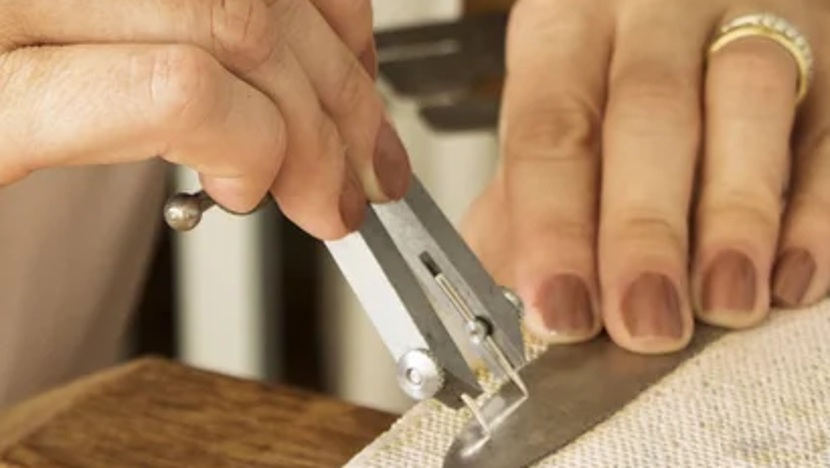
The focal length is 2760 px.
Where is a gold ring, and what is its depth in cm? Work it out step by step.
Position in the image: (770, 33)
Edge pixels: (725, 23), (812, 61)
Apparent size = √((812 - 725)² + (61 - 23)²) = 95 px
Actual size ≈ 2.0 cm
Distance = focal length · actual size / apparent size = 2760 · 2.0 / 95 = 58.1 cm
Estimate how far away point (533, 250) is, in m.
0.542
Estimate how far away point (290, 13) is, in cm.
48.7
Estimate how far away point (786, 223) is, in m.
0.554
